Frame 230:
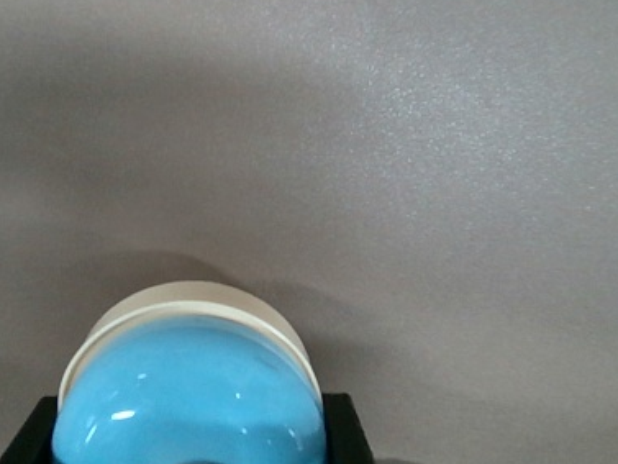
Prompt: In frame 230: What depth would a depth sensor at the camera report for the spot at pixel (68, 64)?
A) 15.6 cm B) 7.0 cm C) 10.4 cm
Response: A

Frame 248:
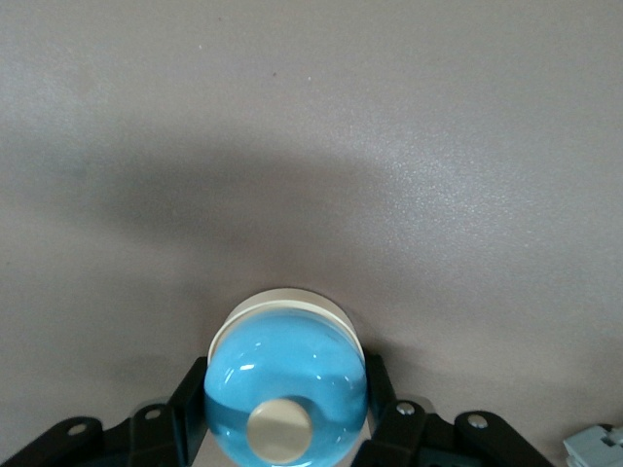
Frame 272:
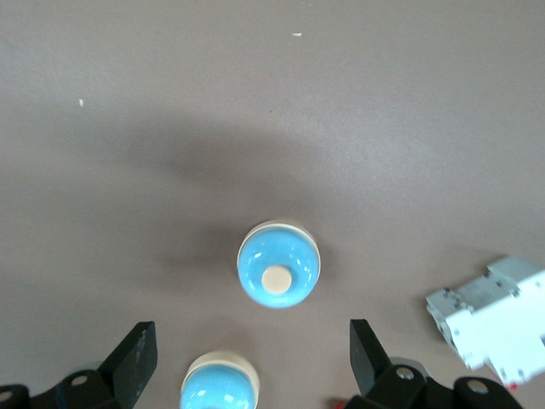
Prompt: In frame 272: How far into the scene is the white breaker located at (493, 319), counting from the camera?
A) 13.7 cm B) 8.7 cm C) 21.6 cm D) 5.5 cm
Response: C

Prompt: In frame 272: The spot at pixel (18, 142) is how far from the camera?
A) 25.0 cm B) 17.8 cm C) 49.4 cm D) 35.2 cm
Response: A

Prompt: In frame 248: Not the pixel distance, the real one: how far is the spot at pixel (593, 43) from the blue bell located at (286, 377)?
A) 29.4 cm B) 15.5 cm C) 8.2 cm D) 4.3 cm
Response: B

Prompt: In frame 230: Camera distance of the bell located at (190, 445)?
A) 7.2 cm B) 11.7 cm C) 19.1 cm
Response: B

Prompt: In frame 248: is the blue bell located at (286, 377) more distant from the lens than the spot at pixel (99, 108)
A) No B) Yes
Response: A

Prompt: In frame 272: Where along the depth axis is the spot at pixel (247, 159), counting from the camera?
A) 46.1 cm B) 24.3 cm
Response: B

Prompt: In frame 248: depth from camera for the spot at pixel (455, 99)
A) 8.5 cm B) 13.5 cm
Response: B

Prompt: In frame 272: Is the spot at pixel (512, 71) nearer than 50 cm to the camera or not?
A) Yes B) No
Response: A

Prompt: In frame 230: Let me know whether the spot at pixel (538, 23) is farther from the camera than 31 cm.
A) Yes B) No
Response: B

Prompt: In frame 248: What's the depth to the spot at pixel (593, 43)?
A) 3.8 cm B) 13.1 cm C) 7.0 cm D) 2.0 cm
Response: B

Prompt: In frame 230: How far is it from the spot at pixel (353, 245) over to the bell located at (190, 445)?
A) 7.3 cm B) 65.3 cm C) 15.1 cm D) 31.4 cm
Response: A

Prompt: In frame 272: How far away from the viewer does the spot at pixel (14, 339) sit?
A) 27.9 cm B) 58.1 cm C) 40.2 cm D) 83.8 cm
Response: A

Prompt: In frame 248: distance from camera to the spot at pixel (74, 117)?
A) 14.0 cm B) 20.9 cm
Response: A

